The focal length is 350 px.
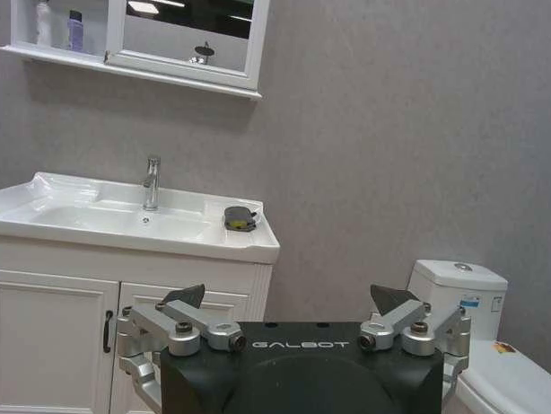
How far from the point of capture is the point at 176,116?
1253 millimetres

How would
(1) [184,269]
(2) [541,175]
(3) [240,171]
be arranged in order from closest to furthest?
(1) [184,269], (3) [240,171], (2) [541,175]

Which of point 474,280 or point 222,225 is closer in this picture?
point 222,225

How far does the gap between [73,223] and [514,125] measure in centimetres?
169.0

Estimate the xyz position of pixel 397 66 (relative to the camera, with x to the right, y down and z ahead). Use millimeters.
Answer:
(453, -526, 1310)

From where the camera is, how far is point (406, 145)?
4.540ft

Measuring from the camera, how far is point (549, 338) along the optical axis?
5.463 feet

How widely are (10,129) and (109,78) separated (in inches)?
15.38

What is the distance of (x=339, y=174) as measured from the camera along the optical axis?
4.521ft

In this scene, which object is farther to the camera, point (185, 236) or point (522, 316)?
point (522, 316)

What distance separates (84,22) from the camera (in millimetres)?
1151

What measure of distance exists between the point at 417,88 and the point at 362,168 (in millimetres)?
362

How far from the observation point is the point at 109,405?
0.956m

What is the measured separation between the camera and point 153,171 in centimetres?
119.4

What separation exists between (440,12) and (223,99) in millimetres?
857

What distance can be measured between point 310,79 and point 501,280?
109.4 cm

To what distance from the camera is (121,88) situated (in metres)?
1.209

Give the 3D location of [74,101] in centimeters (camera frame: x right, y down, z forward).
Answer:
(-69.5, -36.4, 120.0)

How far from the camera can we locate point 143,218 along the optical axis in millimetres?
1188

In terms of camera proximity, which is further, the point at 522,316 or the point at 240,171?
the point at 522,316

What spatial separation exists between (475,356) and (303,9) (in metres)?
1.331

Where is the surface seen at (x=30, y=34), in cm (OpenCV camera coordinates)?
(-78.8, -55.4, 111.1)

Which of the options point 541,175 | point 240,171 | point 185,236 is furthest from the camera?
point 541,175
